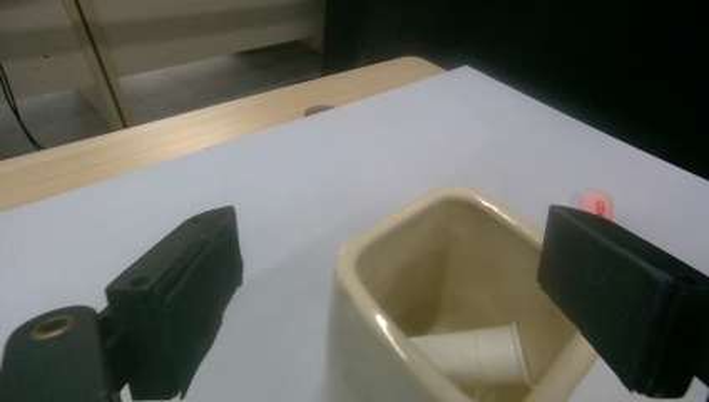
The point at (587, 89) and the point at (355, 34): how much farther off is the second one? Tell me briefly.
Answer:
Just about 70.8 cm.
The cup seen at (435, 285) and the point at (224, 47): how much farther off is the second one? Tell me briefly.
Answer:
Just about 126.5 cm.
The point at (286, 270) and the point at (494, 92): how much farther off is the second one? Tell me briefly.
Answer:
Just about 23.4 cm.
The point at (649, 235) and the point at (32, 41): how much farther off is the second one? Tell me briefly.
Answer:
Just about 71.9 cm.
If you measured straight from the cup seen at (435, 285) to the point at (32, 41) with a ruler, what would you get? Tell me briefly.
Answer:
approx 136.8 cm
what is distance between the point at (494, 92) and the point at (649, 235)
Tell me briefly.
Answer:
Around 25.2 cm, point to point.
